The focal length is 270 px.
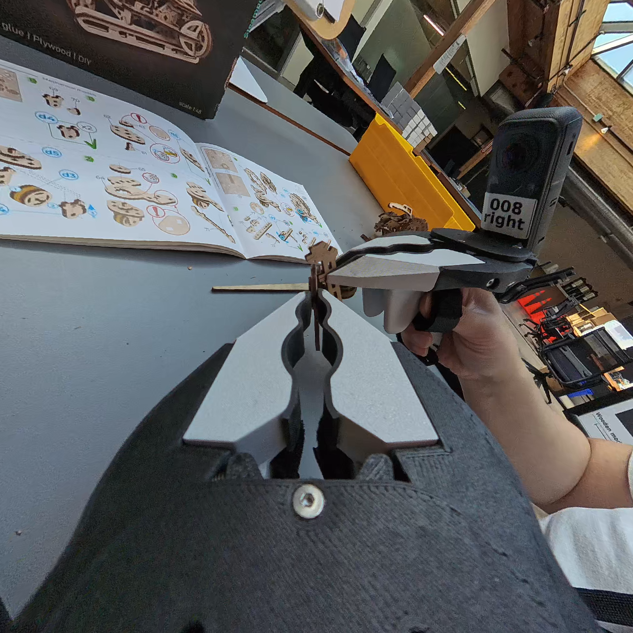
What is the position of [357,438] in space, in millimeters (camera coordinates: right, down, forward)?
(10, 31, 68)

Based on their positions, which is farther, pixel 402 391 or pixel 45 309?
pixel 45 309

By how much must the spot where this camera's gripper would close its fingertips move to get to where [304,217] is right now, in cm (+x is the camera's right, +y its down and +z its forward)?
(-1.5, -10.7, 17.2)

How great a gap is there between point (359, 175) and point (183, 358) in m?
0.605

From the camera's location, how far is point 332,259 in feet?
0.497

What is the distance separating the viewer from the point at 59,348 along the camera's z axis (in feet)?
0.377

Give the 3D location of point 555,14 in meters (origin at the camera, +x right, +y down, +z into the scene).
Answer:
(3.667, -4.639, 4.077)

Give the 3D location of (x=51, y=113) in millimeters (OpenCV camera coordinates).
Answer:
(-167, -128, 167)

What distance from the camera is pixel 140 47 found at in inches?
8.64

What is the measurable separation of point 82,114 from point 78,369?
0.181 meters

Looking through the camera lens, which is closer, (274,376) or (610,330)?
(274,376)

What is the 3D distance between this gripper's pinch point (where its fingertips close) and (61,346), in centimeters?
12.0

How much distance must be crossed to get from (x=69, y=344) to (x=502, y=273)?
0.229 meters

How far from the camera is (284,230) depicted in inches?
10.58

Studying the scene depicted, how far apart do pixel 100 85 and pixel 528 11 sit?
7.609 meters

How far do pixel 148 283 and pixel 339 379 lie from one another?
13.5 cm

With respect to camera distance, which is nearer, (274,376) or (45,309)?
(274,376)

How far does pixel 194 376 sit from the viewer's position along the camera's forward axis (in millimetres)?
83

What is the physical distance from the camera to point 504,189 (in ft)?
0.649

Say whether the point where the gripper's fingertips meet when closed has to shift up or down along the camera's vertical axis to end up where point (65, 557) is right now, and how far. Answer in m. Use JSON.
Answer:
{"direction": "down", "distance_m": 0.057}

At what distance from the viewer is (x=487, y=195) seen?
21.2 cm

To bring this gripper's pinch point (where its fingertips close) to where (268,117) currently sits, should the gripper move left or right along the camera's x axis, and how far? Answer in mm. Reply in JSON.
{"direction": "left", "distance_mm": 78}

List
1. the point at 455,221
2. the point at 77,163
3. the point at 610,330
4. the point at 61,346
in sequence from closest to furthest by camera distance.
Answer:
the point at 61,346 < the point at 77,163 < the point at 455,221 < the point at 610,330

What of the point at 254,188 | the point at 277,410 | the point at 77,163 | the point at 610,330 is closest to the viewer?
the point at 277,410

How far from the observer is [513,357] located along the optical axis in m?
0.209

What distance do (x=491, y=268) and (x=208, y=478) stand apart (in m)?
0.180

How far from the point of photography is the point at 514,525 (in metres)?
0.050
